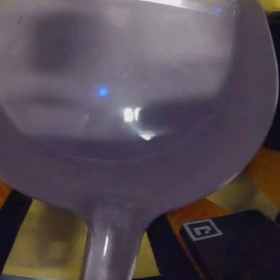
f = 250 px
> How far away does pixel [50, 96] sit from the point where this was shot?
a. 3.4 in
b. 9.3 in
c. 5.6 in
c
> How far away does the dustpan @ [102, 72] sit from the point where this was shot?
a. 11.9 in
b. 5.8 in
b
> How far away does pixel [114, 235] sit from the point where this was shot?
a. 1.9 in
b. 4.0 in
b
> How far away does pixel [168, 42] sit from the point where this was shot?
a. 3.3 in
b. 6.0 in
b
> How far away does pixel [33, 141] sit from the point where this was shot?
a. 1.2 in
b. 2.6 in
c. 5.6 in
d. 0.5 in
c
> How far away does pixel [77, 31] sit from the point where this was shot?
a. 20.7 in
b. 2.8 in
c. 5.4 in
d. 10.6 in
c
